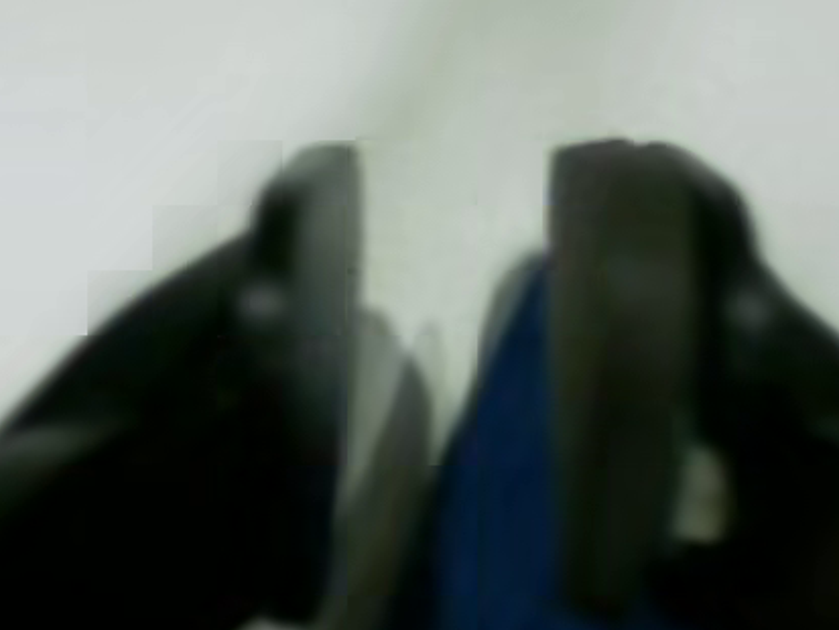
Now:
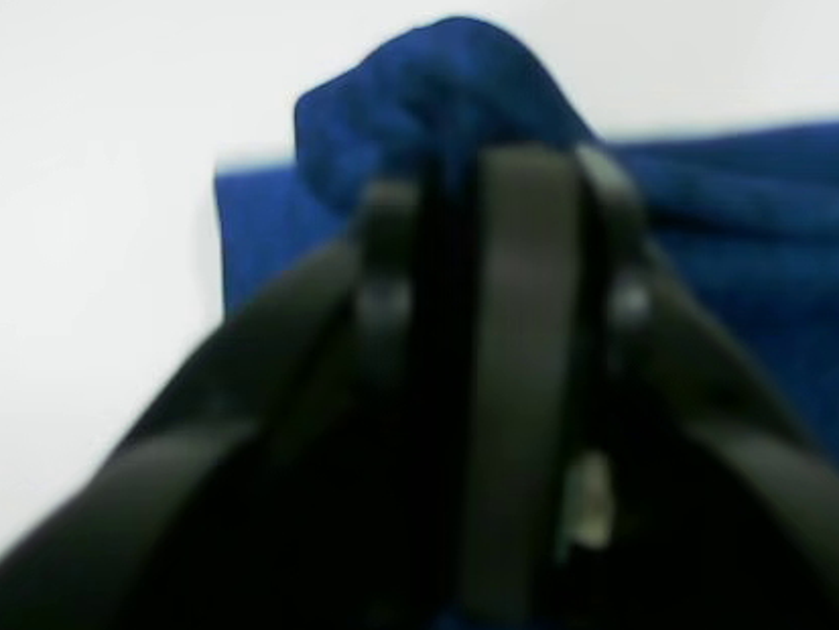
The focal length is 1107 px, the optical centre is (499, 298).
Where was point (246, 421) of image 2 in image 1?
on the gripper
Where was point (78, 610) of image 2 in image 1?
on the gripper
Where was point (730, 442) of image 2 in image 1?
on the gripper
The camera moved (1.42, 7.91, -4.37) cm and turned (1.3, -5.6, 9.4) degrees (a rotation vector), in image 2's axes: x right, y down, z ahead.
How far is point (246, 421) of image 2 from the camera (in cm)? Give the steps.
In image 1: it moves with the camera, so can't triangulate
Depth by eye ≈ 8.3 cm
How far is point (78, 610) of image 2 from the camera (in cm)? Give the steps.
In image 1: it moves with the camera, so can't triangulate
Depth by eye ≈ 6.3 cm
